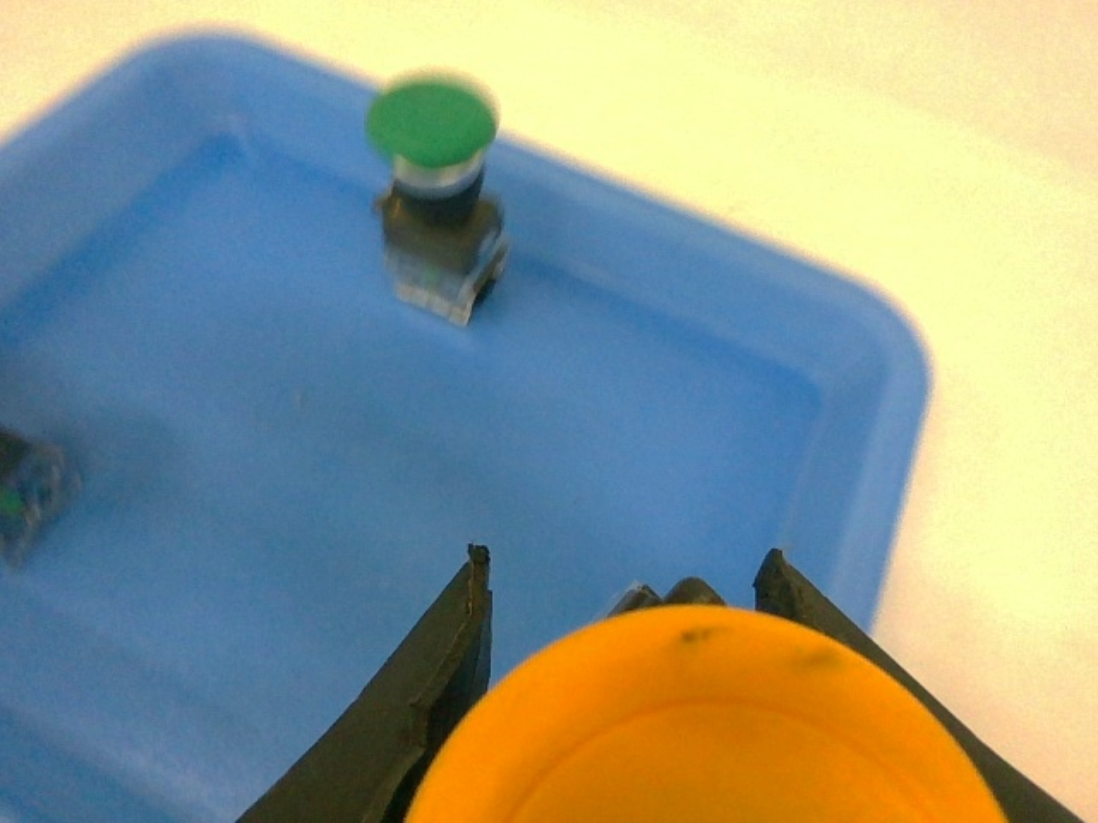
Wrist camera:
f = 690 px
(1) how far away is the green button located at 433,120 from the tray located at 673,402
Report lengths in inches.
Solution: 4.8 inches.
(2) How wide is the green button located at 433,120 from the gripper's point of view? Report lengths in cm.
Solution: 3.7 centimetres.
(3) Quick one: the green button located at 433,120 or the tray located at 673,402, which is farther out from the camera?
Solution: The tray.
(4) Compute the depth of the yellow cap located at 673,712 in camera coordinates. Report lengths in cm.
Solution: 6.3 centimetres.
